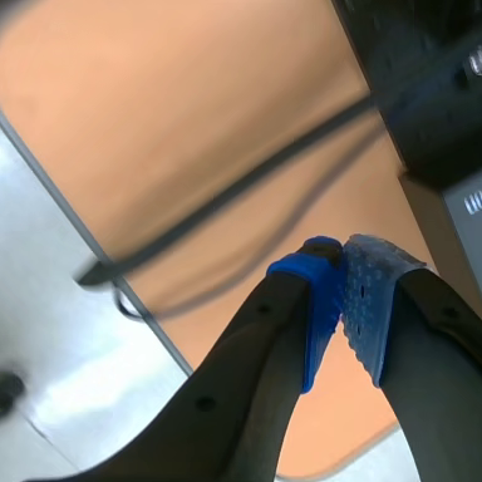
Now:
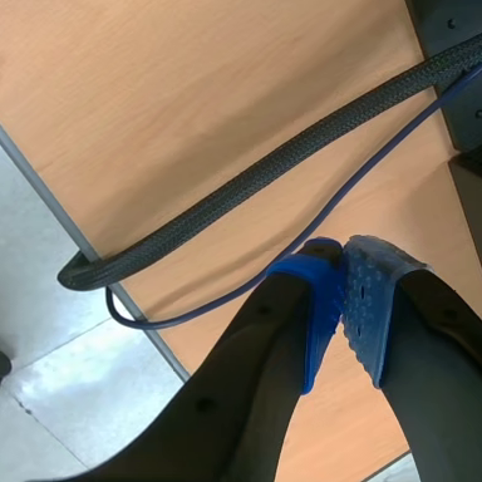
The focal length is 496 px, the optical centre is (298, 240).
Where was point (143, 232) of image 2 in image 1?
[146, 238]
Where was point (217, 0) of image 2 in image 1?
[202, 53]
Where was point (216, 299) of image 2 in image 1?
[207, 294]
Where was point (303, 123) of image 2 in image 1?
[274, 147]
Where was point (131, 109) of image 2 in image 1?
[135, 139]
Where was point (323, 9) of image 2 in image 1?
[286, 56]
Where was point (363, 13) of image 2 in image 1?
[318, 58]
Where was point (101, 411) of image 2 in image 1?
[110, 433]
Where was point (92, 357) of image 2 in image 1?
[102, 379]
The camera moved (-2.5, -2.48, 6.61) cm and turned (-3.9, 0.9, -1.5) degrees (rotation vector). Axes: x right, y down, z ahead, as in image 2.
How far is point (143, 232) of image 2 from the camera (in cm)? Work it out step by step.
In image 1: (146, 238)
Lens distortion: small
With the camera's turn undone = (146, 238) rotated by (3.9, -0.9, 1.5) degrees = (138, 200)
Parallax in y = 200 - 232 = -32 px
Pixels from centre = 200 - 240 = -40 px
Depth = (focal length * move down - pixels from centre * move ahead) / parallax = (496 * (-2.48) - (-40) * 6.61) / (-32) = (-1230.08 - (-264.4)) / (-32) = -965.68 / (-32) = 30.2 cm
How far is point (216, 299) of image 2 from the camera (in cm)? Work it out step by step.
In image 1: (207, 294)
Lens distortion: small
With the camera's turn undone = (207, 294) rotated by (3.9, -0.9, 1.5) degrees = (198, 258)
Parallax in y = 258 - 299 = -41 px
Pixels from centre = 258 - 240 = 18 px
Depth = (focal length * move down - pixels from centre * move ahead) / parallax = (496 * (-2.48) - 18 * 6.61) / (-41) = (-1230.08 - 118.98) / (-41) = -1349.06 / (-41) = 32.9 cm
